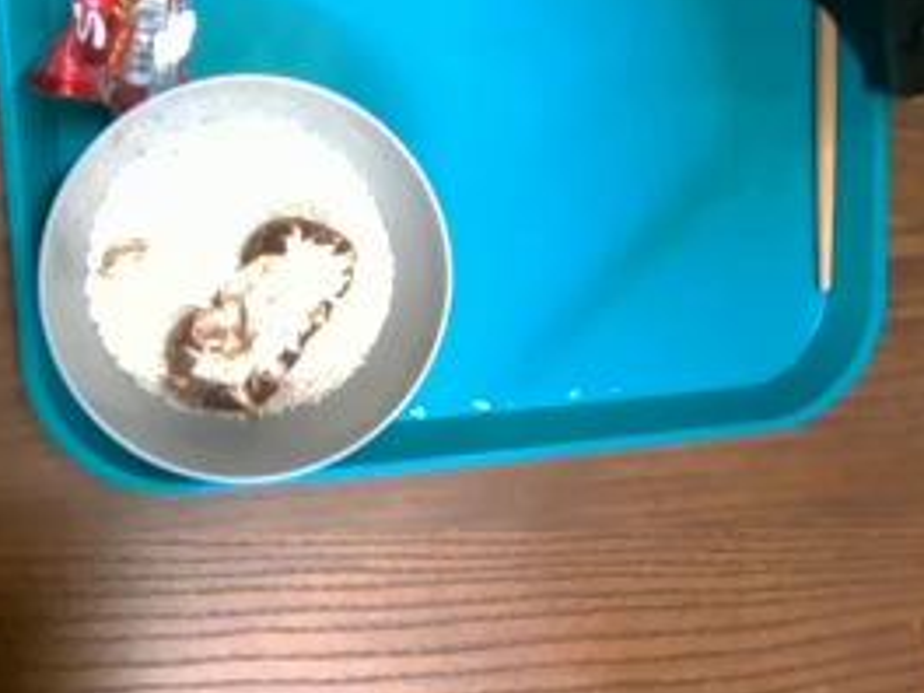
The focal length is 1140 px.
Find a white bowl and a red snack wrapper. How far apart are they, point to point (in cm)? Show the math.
White bowl: pixel (197, 442), depth ~ 34.6 cm
Red snack wrapper: pixel (117, 54), depth ~ 32.8 cm
Difference across the image ~ 11.7 cm
Depth difference = 34.6 - 32.8 = 1.8 cm
Total distance = sqrt(difference across the image**2 + depth difference**2) = sqrt(11.7**2 + 1.8**2) = 11.8 cm
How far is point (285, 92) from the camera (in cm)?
34.4
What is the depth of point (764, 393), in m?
0.420
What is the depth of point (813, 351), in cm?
42.4
